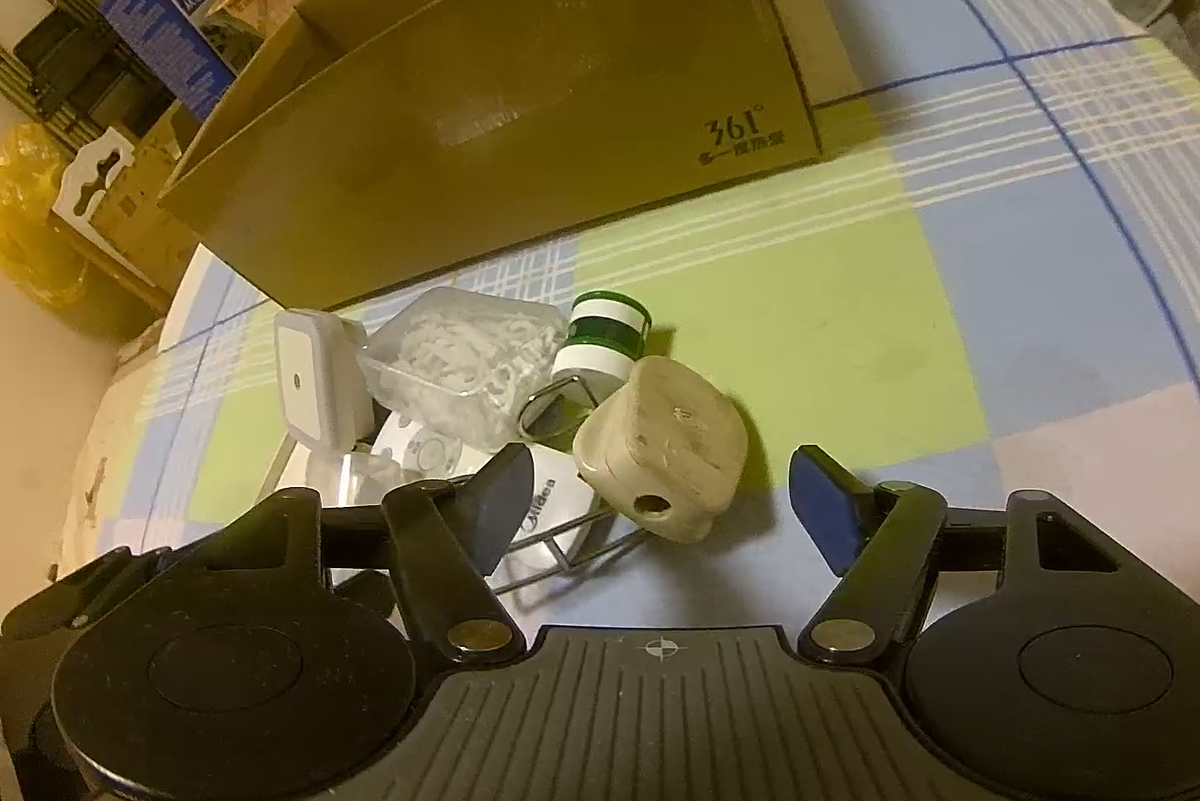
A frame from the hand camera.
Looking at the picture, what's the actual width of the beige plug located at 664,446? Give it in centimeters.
About 4.5 centimeters.
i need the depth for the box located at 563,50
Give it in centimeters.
About 20.7 centimeters.
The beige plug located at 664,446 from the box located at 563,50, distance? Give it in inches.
About 5.6 inches.
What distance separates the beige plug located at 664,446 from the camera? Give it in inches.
About 6.3 inches.
